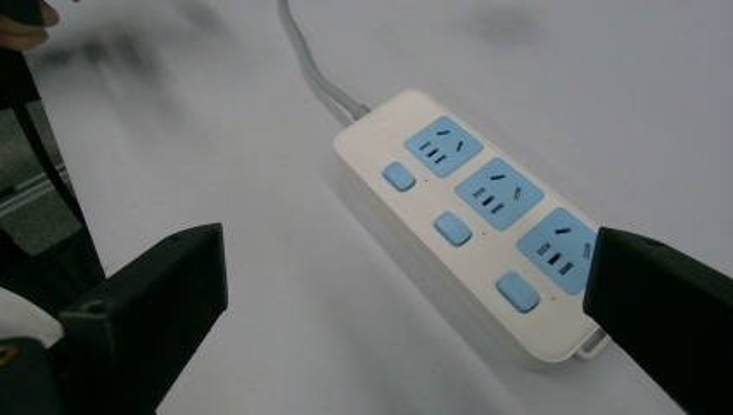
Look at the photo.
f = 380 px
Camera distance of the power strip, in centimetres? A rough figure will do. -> 18
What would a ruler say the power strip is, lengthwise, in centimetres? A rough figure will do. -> 18
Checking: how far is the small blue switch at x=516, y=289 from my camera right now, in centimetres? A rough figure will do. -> 17
